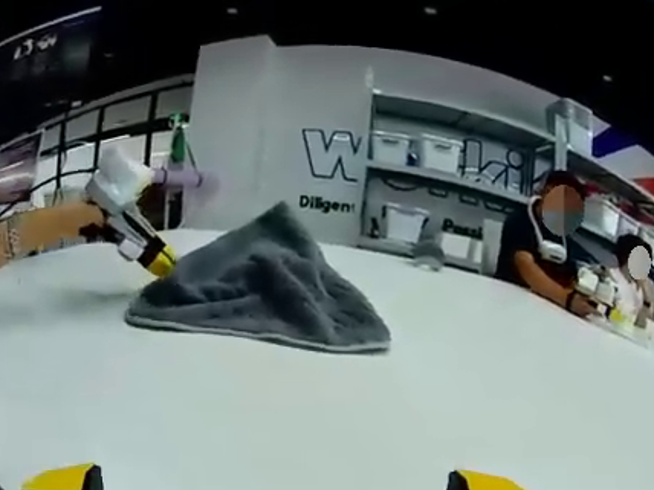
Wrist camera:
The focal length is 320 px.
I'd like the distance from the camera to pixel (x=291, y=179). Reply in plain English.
Looking through the camera, pixel (x=291, y=179) is about 2.80 m away.
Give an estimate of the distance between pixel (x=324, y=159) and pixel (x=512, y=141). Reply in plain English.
Pixel (x=324, y=159) and pixel (x=512, y=141) sit about 1.70 m from each other.
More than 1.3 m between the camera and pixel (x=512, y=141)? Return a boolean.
true
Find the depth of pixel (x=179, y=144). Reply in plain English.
Pixel (x=179, y=144) is at a depth of 2.45 m.
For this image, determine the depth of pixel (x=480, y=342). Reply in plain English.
Along the camera's viewing axis, pixel (x=480, y=342) is 0.36 m out.
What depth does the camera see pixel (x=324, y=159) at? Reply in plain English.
Pixel (x=324, y=159) sits 2.77 m from the camera.
